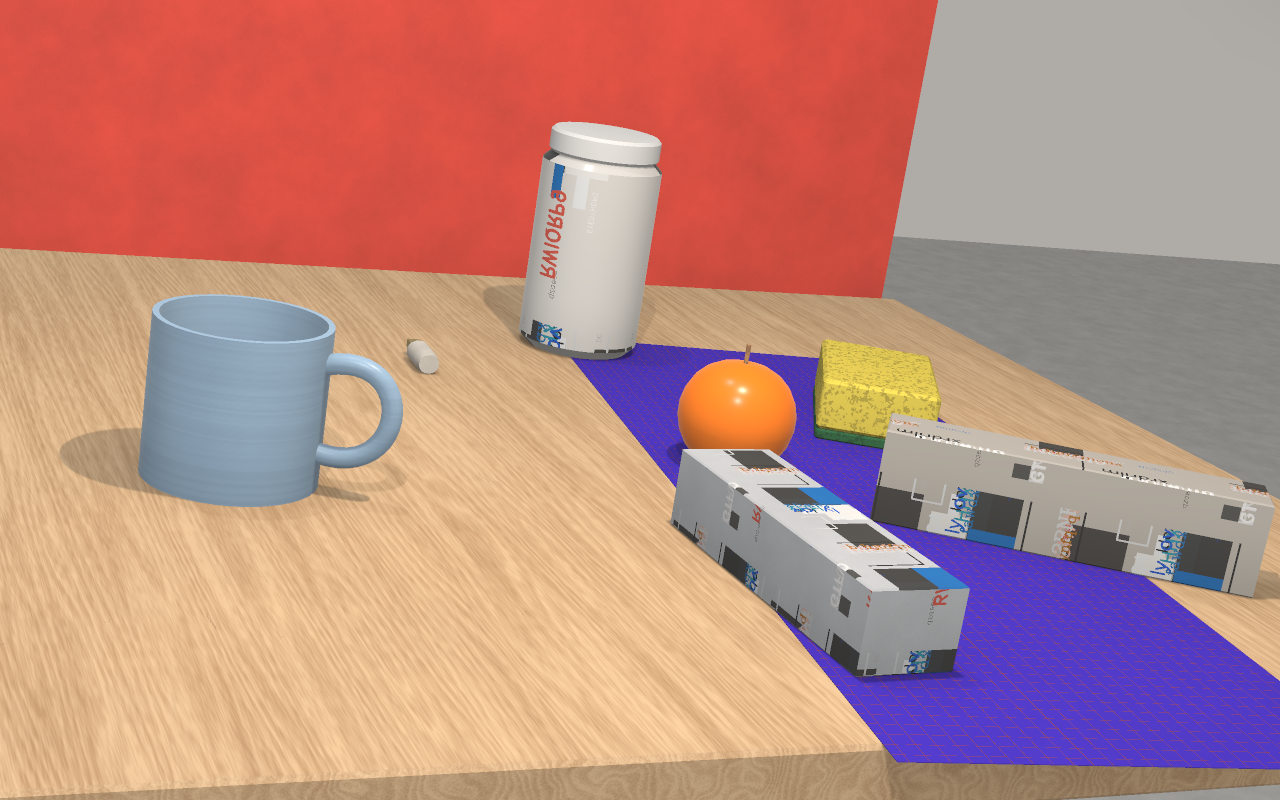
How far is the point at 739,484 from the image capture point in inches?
35.38

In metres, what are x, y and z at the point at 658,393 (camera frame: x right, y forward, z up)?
(0.011, 1.176, 0.004)

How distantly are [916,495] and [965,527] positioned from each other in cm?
2.9

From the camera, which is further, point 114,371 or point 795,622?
point 114,371

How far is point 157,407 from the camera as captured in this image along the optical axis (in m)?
0.883

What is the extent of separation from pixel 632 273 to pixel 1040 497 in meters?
0.337

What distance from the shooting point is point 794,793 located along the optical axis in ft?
2.408

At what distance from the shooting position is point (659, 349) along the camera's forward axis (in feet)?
4.202

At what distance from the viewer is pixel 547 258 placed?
1.214m

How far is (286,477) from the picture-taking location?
2.928 ft

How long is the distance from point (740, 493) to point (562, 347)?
0.352m

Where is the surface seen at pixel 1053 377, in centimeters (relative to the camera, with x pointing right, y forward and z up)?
(99.3, 472.8, 5.4)

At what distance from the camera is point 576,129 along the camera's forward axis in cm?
121.2

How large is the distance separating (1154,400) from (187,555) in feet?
13.413

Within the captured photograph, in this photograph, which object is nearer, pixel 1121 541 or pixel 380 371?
pixel 380 371

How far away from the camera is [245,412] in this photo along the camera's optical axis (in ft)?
2.860

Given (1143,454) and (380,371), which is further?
(1143,454)

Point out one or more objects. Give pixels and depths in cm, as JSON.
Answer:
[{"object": "mug", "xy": [248, 401], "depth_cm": 87.1}]
